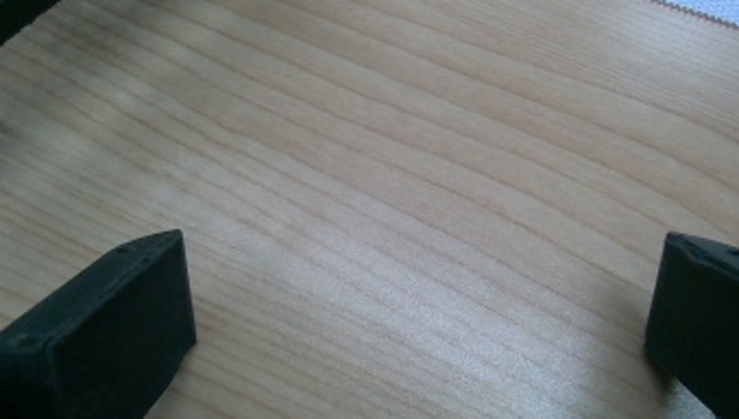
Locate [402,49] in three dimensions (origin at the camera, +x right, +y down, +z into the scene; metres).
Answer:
(0.009, -0.045, 0.133)

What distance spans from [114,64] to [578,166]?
0.127 meters

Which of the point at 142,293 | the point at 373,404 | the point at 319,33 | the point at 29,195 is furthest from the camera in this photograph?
the point at 319,33

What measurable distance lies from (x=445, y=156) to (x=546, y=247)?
0.032m

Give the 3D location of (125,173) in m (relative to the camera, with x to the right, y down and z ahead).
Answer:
(-0.060, -0.009, 0.117)

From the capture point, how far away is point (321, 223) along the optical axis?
109mm

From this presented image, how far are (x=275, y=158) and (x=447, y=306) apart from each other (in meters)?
0.055

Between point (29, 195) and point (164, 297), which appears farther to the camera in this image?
point (29, 195)

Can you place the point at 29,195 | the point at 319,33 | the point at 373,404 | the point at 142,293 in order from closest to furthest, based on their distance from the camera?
the point at 142,293, the point at 373,404, the point at 29,195, the point at 319,33

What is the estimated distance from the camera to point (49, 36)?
13.8cm

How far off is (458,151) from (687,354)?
0.210 feet

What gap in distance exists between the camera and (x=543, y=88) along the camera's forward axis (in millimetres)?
126

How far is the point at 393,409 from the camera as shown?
9.1 cm

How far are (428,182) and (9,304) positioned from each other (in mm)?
96

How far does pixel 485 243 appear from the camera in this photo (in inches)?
4.19

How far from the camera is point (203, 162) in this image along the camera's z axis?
117 mm

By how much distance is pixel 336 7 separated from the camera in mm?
141

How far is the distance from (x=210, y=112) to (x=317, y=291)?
57 millimetres

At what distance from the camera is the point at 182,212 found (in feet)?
0.365

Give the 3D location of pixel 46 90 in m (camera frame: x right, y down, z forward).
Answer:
(-0.087, -0.032, 0.129)

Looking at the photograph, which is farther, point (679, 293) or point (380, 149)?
point (380, 149)

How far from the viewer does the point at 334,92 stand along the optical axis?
0.127 metres

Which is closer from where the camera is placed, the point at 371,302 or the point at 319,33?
the point at 371,302
